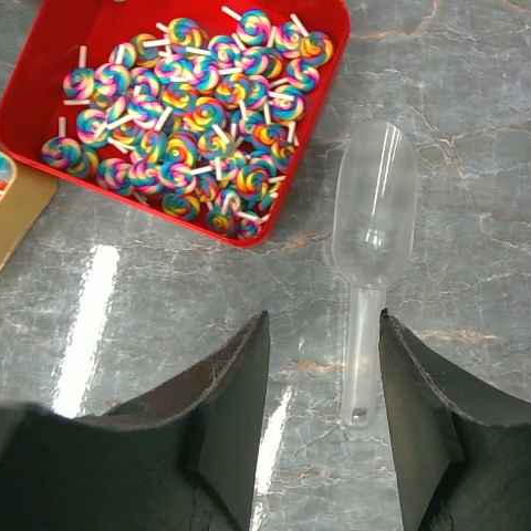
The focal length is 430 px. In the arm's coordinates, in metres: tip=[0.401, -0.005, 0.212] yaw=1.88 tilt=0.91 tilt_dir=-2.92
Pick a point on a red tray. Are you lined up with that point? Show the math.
Red tray: at (69, 24)
Spot straight below the gripper: (299, 302)
Offset right in the picture: about -0.160 m
Offset up in the picture: about 0.194 m
Picture right, in the arm's axes = (cos(yaw), sin(yaw)) = (cos(1.88), sin(1.88)) = (-0.304, 0.953)
Picture up, in the arm's axes = (-sin(yaw), cos(yaw)) = (-0.953, -0.304)
Move = offset right * picture right + offset up * picture up = -0.160 * (-0.304, 0.953) + 0.194 * (-0.953, -0.304) = (-0.136, -0.211) m
New position = tip + move = (0.401, -0.005) + (-0.136, -0.211) = (0.265, -0.216) m
Length of the move = sqrt((-0.136)^2 + (-0.211)^2) = 0.251 m
Lined up (within 0.02 m)? 0.251 >= 0.02, so no
